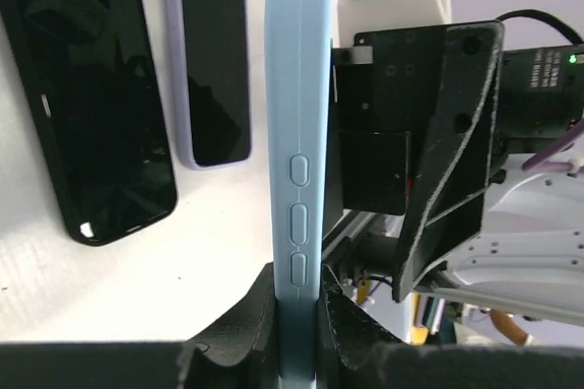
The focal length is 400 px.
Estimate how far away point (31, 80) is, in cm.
18.8
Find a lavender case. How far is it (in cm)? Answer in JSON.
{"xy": [214, 67], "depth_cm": 28.8}
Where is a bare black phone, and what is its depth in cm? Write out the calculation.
Location: (88, 109)
Edge pixels: (32, 115), (155, 77)
Span in pixels = √((155 − 32)² + (115 − 77)²) = 129 px
Actual span ≈ 7.4 cm
Distance = focal length × actual span ÷ span in pixels = 400 × 7.4 ÷ 129 = 22.9 cm
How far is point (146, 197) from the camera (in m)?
0.251
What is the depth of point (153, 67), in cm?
24.2
